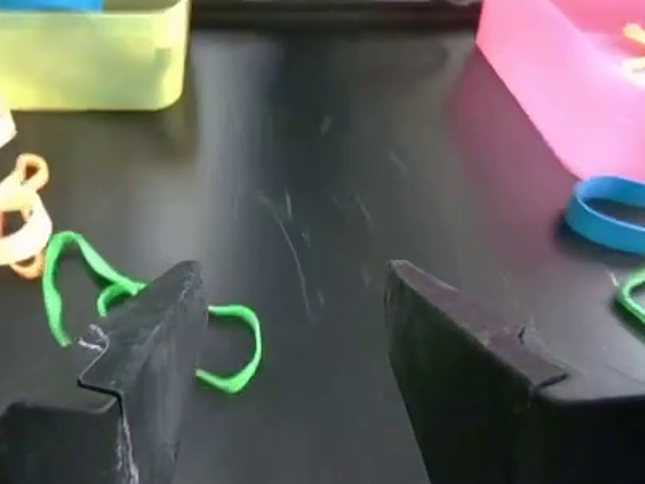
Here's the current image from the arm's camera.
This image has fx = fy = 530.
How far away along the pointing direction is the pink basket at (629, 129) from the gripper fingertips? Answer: 155 millimeters
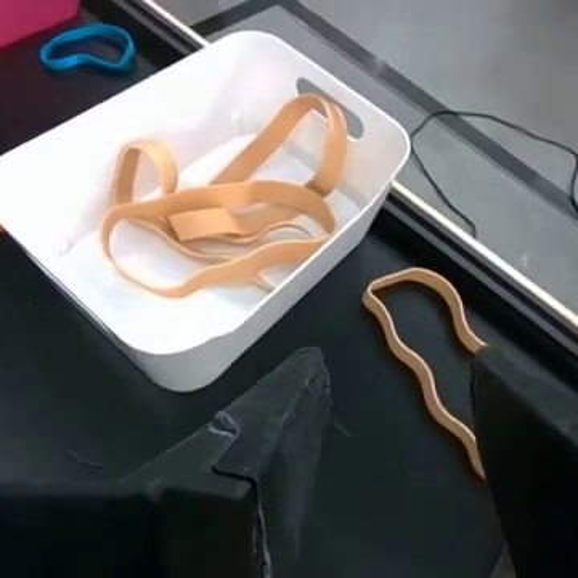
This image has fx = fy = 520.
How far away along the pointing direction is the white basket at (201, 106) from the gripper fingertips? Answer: 244 millimeters
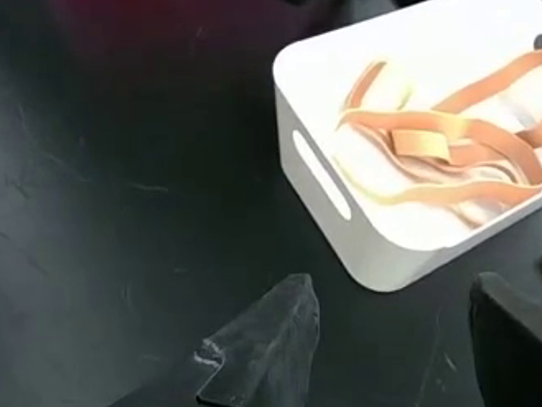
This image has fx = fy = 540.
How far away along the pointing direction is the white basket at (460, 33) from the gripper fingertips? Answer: 281 millimeters
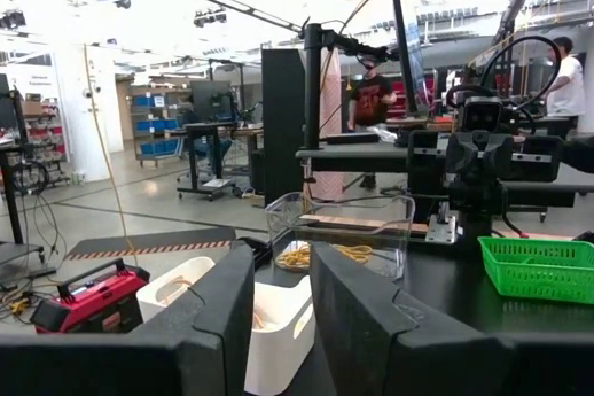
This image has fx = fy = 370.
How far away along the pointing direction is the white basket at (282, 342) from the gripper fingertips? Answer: 194 millimeters
